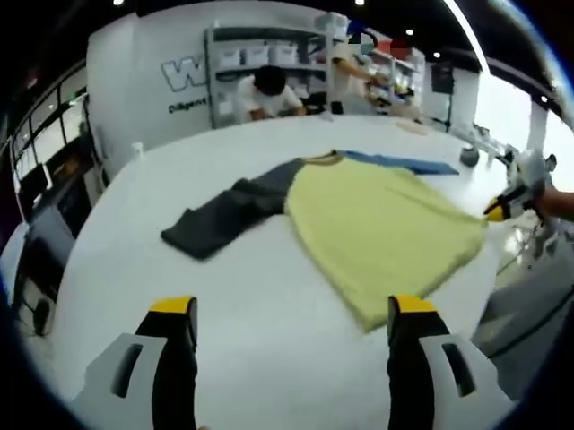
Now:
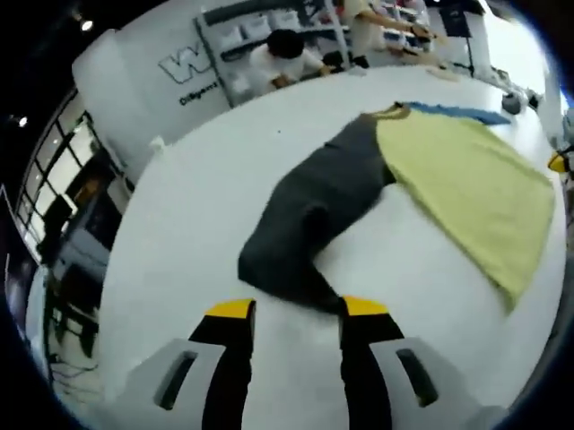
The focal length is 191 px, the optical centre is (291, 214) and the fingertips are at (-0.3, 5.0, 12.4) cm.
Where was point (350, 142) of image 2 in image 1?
[269, 180]
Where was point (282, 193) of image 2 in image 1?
[202, 209]
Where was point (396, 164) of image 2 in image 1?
[293, 201]
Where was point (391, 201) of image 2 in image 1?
[272, 227]
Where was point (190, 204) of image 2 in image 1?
[146, 207]
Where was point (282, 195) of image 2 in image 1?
[202, 210]
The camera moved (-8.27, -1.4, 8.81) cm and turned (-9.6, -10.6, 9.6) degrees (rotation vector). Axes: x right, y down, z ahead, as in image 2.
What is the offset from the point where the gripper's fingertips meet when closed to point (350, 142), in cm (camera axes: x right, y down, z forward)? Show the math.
Match in image 1: (269, 180)
Lens distortion: too large to triangulate
Depth ≈ 27.9 cm
Right of the camera ≈ 9.4 cm
Down from the camera ≈ -11.5 cm
From the fingertips = (right, down, depth) − fingertips = (9.4, -11.5, 27.9) − (-0.3, 5.0, 12.4) = (9.7, -16.5, 15.5) cm
Between the fingers? no
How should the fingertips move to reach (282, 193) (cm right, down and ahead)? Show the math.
Match in image 1: (202, 209)
Lens distortion: too large to triangulate
Depth ≈ 22.3 cm
Right of the camera ≈ -1.0 cm
Down from the camera ≈ -2.6 cm
From the fingertips = (right, down, depth) − fingertips = (-1.0, -2.6, 22.3) − (-0.3, 5.0, 12.4) = (-0.7, -7.6, 9.9) cm
Between the fingers? no
